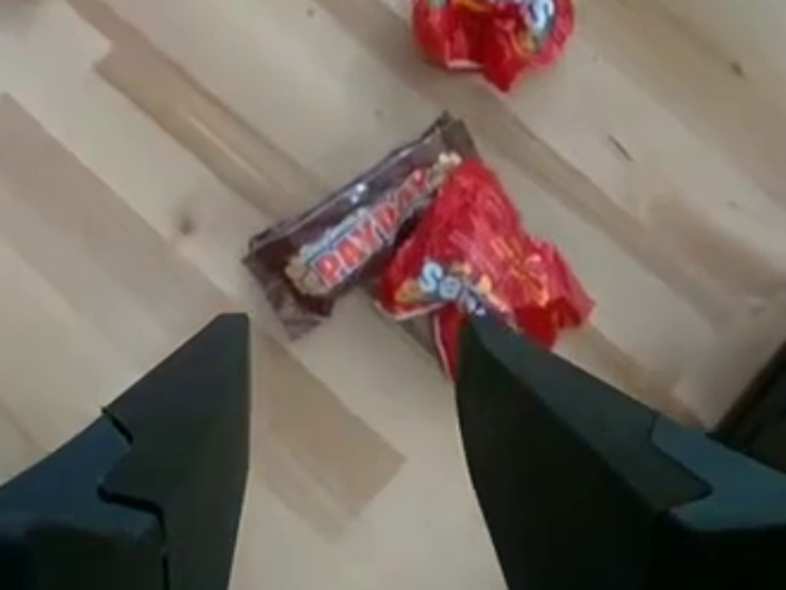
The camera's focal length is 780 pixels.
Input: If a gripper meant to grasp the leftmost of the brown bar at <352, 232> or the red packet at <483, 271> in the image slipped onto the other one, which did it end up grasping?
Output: the red packet
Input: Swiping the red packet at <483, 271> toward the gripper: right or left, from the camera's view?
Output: left
